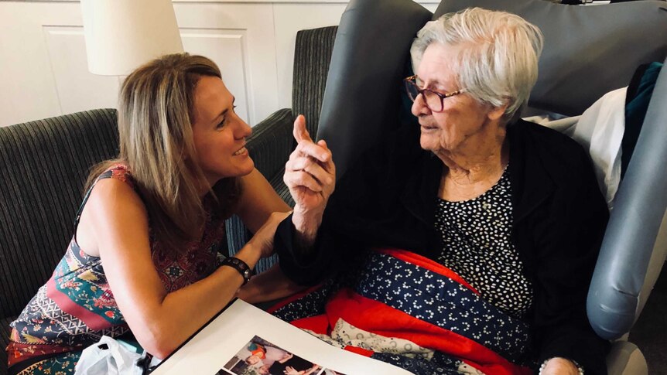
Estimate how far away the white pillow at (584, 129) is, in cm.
103.0
